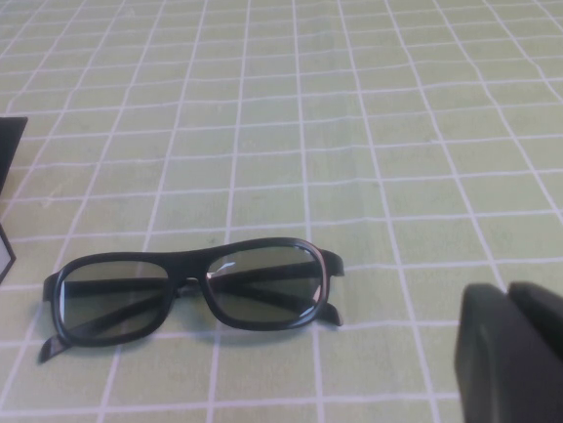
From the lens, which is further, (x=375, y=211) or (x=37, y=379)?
(x=375, y=211)

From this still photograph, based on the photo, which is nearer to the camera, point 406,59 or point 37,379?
point 37,379

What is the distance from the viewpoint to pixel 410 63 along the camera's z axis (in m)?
0.519

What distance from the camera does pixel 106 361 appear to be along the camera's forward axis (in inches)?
11.51

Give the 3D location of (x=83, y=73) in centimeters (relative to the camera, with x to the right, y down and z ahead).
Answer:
(-18.4, -12.8, 55.5)

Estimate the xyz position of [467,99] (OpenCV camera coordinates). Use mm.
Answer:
(144, -87, 463)

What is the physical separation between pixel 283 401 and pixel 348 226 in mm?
126

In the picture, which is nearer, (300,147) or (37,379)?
(37,379)

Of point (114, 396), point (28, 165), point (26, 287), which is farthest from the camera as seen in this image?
point (28, 165)

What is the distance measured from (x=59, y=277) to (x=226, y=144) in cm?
17.8

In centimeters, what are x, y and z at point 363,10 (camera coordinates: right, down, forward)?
(8.5, -20.9, 62.4)

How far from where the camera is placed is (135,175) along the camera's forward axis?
16.47 inches

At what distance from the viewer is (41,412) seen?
273 mm

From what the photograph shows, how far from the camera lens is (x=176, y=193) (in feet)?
1.305

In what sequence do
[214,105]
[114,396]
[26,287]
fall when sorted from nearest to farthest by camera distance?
[114,396] < [26,287] < [214,105]

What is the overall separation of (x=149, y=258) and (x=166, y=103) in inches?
9.04

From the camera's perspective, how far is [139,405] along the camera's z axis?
0.271 meters

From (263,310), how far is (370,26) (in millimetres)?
383

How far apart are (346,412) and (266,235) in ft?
0.419

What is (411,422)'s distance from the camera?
25.2 centimetres

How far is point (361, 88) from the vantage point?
49.1 centimetres

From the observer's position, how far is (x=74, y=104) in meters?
0.510

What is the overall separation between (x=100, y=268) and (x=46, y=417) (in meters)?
0.077
